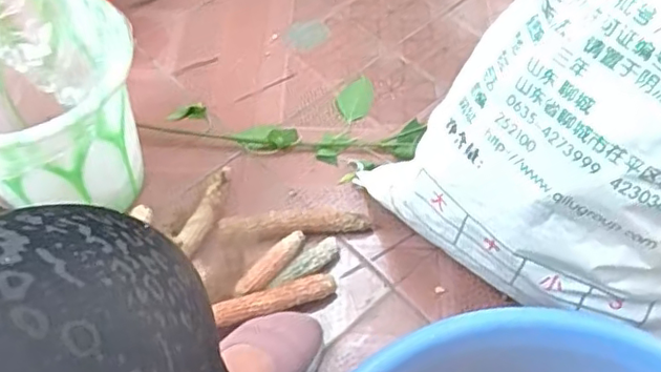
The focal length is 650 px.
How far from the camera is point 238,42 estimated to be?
1.036 meters

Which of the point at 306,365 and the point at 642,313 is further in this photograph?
the point at 306,365

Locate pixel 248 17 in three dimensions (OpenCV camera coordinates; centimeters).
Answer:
(-13.6, -27.8, 106.7)

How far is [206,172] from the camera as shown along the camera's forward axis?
0.898 metres

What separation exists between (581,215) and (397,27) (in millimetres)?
565

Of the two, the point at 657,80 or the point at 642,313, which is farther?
the point at 642,313

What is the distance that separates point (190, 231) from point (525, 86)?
451mm

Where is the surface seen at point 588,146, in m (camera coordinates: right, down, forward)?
(0.223, -0.034, 0.558)

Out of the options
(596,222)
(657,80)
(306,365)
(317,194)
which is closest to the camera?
(657,80)

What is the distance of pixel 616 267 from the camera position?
2.015 feet

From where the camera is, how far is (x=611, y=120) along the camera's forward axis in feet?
1.774

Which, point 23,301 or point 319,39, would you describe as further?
point 319,39

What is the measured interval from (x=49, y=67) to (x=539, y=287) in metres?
0.626

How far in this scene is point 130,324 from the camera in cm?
29.7

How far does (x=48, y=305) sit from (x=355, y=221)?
0.577 metres

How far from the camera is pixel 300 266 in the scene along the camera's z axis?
0.794 m

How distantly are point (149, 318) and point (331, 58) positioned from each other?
0.770m

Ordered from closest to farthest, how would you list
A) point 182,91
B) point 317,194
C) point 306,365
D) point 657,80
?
point 657,80 < point 306,365 < point 317,194 < point 182,91

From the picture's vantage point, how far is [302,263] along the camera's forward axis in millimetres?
796

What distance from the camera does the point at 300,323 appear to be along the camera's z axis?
754 mm

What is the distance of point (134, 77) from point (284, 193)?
323 millimetres

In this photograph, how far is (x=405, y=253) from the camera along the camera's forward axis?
83.3 centimetres

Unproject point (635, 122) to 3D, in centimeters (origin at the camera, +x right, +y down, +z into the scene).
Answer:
(25.0, -5.2, 52.9)
